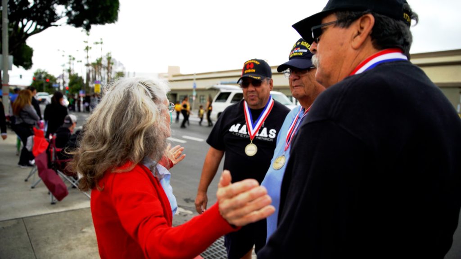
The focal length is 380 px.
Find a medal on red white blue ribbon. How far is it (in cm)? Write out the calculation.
Location: (289, 139)
Edge pixels: (275, 169), (309, 106)
Apparent size = √((309 - 275)² + (169 - 106)²) = 72 px
True size ≈ 30.1 cm
Depth = focal length × true size / apparent size = 380 × 30.1 / 72 = 158.9 cm
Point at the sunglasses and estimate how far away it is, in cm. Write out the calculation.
Location: (297, 72)
Edge pixels: (283, 74), (314, 68)
Apparent size = √((314 - 283)² + (74 - 68)²) = 32 px
True size ≈ 15.9 cm
Depth = focal length × true size / apparent size = 380 × 15.9 / 32 = 188.8 cm
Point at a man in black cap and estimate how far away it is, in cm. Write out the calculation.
Location: (292, 119)
Edge pixels: (266, 238), (308, 43)
Apparent size = √((308 - 266)² + (238 - 43)²) = 199 px
True size ≈ 96.8 cm
Depth = focal length × true size / apparent size = 380 × 96.8 / 199 = 184.8 cm
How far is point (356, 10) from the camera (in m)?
1.029
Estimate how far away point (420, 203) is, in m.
0.916
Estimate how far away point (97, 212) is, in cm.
133.1
